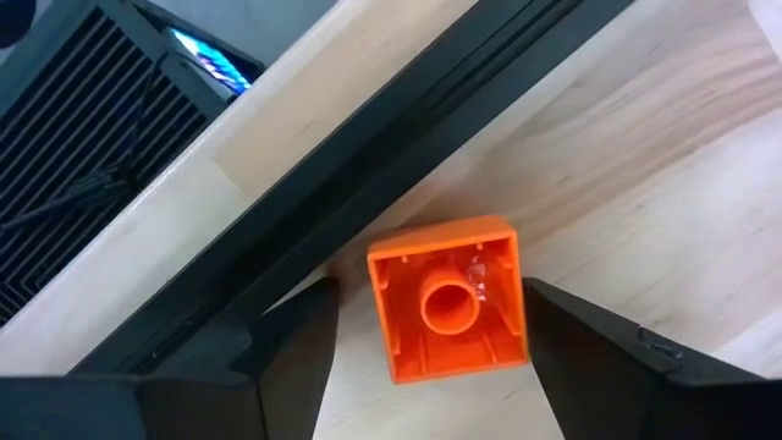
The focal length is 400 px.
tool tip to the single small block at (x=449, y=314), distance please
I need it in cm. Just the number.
1.7
